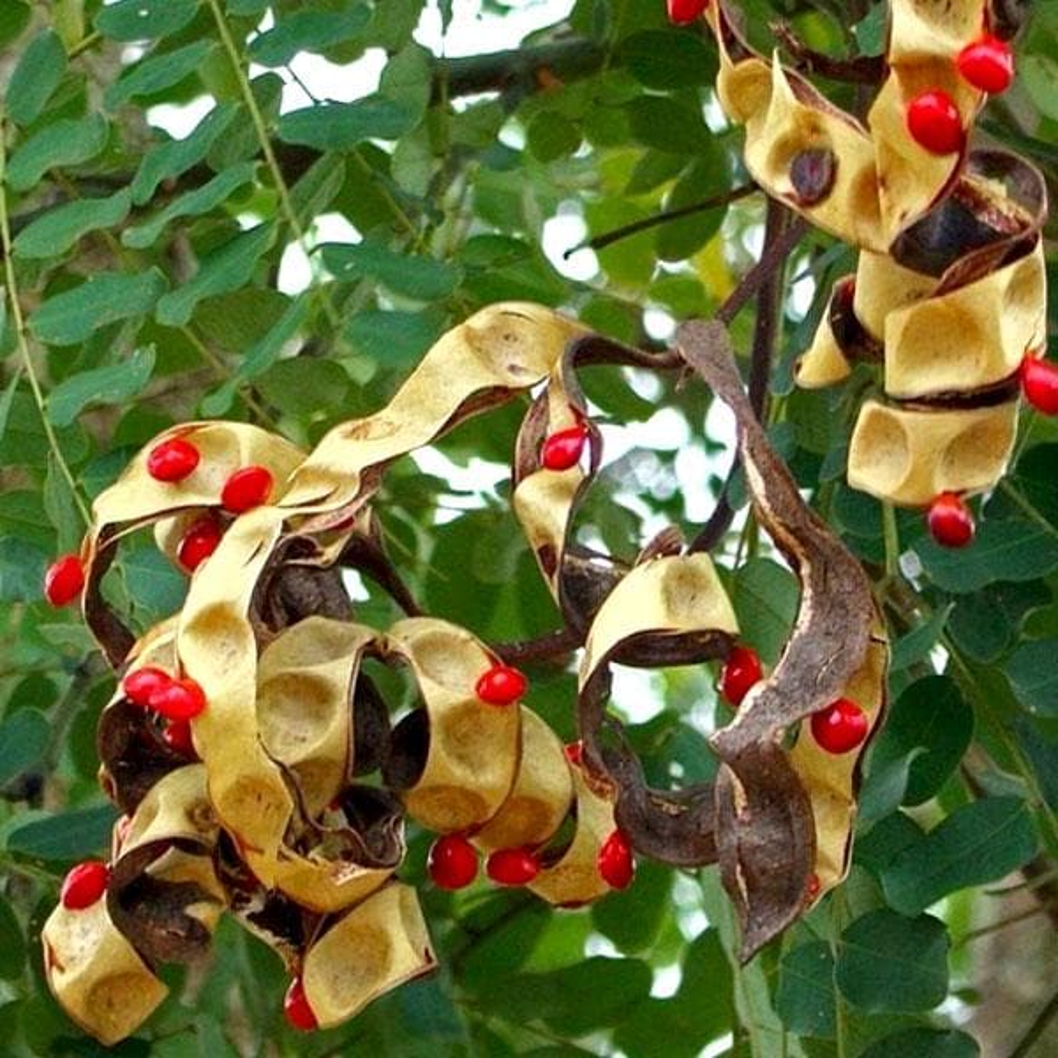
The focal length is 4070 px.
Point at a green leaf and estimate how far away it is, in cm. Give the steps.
Position in the image: (961, 852)
Edge pixels: (886, 894), (1030, 815)
Span in pixels = sqrt((1030 - 886)**2 + (894 - 815)**2) = 164 px
Real span ~ 2.9 cm
Depth = focal length * real span / span in pixels = 4070 * 2.9 / 164 = 72.0 cm
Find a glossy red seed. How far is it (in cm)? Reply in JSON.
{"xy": [935, 122], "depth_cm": 52.9}
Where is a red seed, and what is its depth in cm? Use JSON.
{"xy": [739, 674], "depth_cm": 56.6}
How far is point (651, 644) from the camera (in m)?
0.56
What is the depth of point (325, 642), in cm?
57.2
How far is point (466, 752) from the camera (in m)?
0.57
